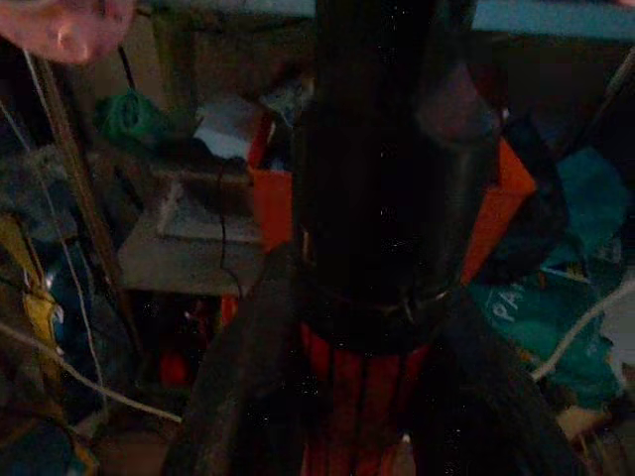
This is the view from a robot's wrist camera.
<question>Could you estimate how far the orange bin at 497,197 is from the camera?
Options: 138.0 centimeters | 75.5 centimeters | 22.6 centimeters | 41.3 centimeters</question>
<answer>41.3 centimeters</answer>
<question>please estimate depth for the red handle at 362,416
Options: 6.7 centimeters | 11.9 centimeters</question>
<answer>6.7 centimeters</answer>
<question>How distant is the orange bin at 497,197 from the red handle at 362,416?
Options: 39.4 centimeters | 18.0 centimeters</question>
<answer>39.4 centimeters</answer>
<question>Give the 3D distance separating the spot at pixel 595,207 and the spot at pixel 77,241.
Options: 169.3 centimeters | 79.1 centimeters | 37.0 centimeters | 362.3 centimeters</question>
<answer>79.1 centimeters</answer>
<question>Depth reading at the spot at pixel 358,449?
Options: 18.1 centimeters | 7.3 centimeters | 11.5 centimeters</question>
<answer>7.3 centimeters</answer>
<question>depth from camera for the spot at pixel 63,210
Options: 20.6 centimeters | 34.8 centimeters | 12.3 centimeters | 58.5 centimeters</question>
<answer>58.5 centimeters</answer>
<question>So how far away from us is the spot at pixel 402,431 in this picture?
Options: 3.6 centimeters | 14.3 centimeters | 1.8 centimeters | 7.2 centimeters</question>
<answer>7.2 centimeters</answer>
